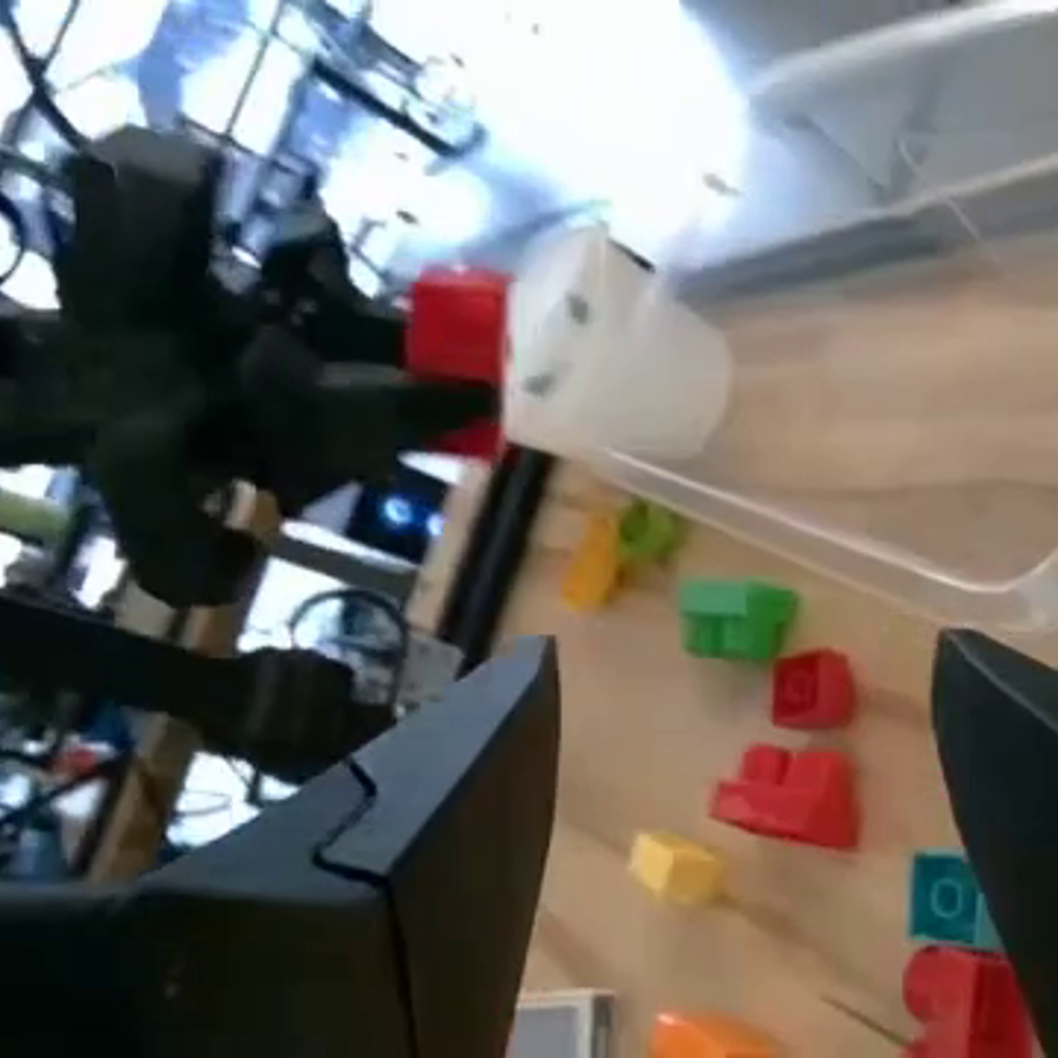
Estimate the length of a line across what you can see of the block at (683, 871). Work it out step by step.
Real size ≈ 4.5 cm
Endpoints: (633, 855), (720, 884)
Size in pixels = √((720 − 633)² + (884 − 855)²) = 92 px
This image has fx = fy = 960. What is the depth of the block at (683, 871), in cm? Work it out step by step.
Distance from the camera = focal length × real size ÷ size in pixels = 960 × 4.5 ÷ 92 = 47.0 cm
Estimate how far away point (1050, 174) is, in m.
0.455
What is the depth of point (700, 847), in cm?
48.6
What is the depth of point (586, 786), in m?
0.584
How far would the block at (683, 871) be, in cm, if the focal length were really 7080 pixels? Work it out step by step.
Distance from the camera = focal length × real size ÷ size in pixels = 7080 × 4.5 ÷ 92 = 346.3 cm
